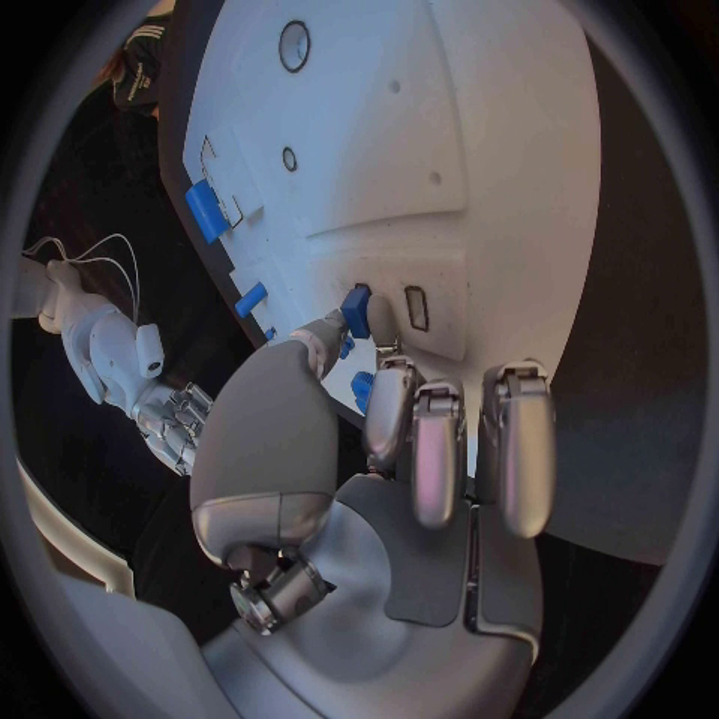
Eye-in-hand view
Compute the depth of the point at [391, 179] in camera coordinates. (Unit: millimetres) About 70 mm.
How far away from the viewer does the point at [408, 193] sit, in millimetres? About 70 mm.
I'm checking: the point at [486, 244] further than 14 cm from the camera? Nope.
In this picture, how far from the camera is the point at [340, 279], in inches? About 5.1 in.
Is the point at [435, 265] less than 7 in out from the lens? Yep.
